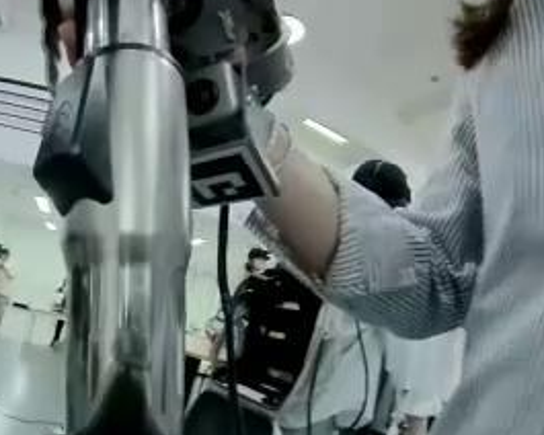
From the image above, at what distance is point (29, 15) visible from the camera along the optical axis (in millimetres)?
3592

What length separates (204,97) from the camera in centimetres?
17.0

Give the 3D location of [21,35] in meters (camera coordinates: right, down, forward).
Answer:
(-3.347, -3.102, 3.563)

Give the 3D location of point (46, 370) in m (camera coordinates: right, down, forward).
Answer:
(-2.047, 1.449, 2.157)

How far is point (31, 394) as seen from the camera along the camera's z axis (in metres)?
1.530

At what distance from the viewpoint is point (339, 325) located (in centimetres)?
79.9

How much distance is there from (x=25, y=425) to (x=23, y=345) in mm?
2179

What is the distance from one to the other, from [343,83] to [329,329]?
5382 millimetres

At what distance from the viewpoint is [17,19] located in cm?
354.5

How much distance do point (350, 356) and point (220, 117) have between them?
81.7 cm

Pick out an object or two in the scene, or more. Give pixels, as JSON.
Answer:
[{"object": "chrome wand", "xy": [124, 243]}]

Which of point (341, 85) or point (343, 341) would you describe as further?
point (341, 85)

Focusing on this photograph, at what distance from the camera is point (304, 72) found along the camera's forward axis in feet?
17.262

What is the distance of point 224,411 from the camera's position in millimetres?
756

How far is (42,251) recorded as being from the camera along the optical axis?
5251 millimetres

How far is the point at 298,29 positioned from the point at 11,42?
4.232 metres
